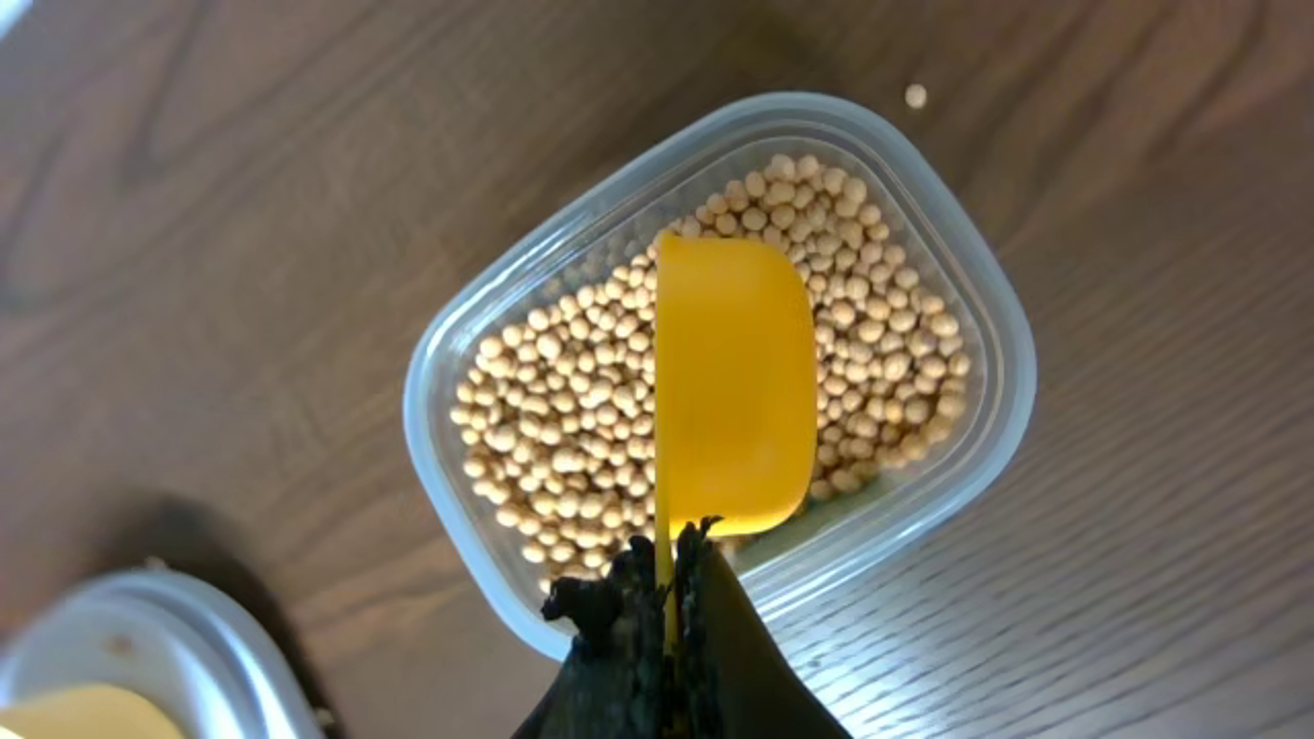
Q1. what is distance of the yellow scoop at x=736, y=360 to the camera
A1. 11.5 cm

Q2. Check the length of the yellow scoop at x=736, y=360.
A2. 5.3 cm

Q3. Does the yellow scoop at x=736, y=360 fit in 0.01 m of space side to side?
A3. no

